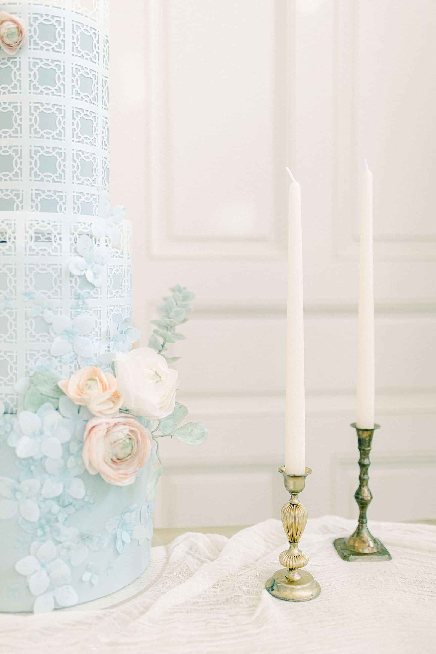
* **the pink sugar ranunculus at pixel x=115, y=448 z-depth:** 0.591 m
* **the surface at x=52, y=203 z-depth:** 0.620 m
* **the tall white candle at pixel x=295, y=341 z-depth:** 0.610 m
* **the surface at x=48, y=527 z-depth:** 0.598 m
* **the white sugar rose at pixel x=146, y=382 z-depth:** 0.618 m
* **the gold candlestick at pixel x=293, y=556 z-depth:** 0.628 m
